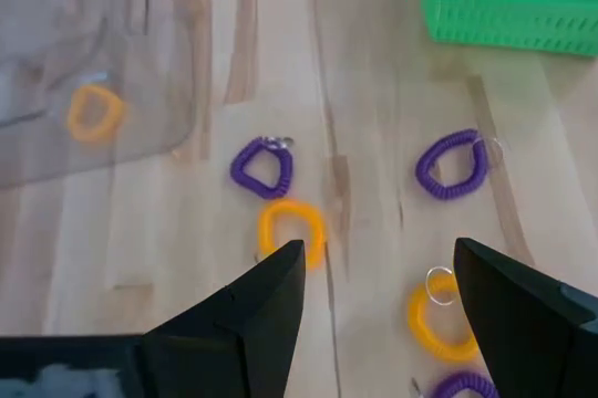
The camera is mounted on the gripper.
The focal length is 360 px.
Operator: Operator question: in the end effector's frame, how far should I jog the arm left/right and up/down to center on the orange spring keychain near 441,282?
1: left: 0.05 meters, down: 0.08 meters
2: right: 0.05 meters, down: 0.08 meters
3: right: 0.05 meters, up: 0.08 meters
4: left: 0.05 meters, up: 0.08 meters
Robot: 2
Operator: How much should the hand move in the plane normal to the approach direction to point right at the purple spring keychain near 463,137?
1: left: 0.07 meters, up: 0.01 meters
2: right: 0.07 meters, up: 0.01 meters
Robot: 2
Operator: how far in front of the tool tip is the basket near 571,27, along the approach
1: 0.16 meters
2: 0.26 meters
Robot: 1
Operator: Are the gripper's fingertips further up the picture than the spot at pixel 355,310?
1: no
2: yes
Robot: 2
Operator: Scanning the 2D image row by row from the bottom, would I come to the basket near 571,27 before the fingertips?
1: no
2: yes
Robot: 1
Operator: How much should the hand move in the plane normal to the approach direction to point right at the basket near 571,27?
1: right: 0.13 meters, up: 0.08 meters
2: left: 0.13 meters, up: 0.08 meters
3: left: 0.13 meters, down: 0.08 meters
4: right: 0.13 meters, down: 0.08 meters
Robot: 1
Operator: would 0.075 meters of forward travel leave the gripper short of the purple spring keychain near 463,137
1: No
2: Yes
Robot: 2
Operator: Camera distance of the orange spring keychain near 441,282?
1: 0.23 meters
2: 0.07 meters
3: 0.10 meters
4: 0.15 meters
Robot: 1
